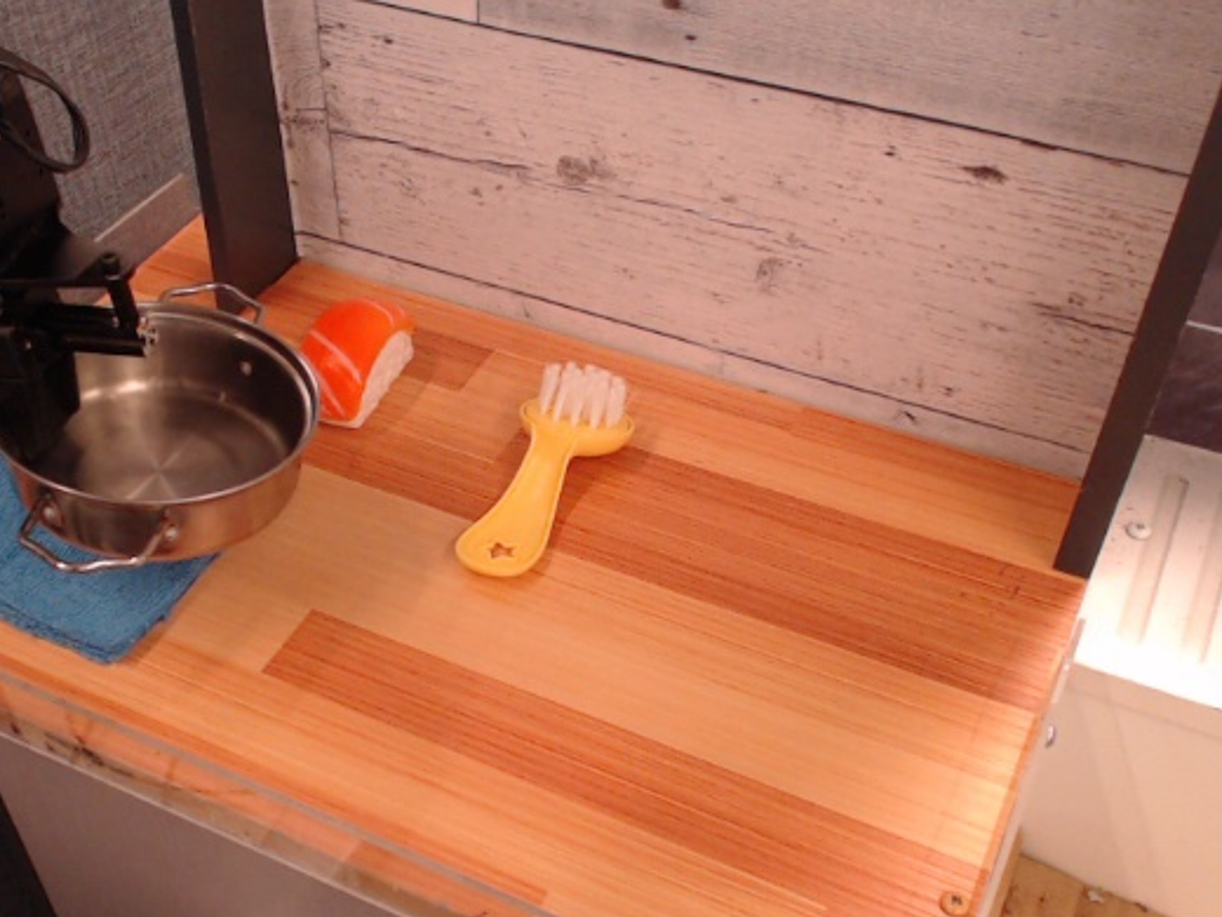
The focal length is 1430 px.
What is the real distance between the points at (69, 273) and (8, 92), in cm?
5.4
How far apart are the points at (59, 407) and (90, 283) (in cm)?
6.5
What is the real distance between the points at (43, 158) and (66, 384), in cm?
7.0
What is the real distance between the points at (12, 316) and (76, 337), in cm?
1.8
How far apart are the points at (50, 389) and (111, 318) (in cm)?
4.6
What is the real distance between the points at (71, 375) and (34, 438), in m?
0.024
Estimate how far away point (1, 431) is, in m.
0.452
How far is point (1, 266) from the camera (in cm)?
40.8
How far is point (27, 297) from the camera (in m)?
0.416
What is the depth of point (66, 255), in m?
0.410
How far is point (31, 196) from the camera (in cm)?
42.0
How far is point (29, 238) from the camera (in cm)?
41.8
